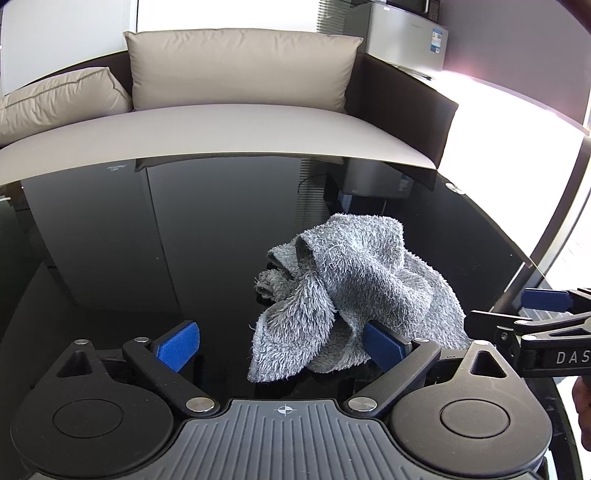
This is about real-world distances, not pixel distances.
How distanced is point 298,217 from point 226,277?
111 mm

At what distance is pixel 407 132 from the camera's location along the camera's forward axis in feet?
2.587

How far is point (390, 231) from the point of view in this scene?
0.548ft

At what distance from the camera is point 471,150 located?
108.6 centimetres

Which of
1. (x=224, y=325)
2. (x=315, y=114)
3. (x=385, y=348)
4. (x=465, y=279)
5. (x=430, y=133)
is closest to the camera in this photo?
(x=385, y=348)

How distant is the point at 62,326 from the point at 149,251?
10.7cm

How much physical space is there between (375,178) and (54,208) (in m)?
0.475

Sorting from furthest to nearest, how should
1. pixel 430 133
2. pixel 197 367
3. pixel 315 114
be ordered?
pixel 315 114
pixel 430 133
pixel 197 367

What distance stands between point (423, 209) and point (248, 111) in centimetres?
69.0

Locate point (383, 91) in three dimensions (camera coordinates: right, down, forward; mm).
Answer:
(384, -653, 888)

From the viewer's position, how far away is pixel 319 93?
96.9 cm

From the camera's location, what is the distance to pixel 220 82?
2.880 ft

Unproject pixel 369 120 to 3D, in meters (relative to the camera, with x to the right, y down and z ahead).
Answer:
(0.354, -0.575, 1.012)

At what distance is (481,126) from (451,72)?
0.356 m

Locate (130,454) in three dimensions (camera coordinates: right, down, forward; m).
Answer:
(-0.031, 0.039, 0.039)

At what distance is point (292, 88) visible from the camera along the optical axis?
93.7cm

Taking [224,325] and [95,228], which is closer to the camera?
[224,325]

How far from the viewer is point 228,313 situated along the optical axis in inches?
7.58

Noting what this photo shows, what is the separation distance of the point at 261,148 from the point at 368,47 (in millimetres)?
1029

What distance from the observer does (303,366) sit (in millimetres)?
152

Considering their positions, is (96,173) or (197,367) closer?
(197,367)

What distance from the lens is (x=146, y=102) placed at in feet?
2.973

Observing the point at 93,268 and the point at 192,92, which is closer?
the point at 93,268
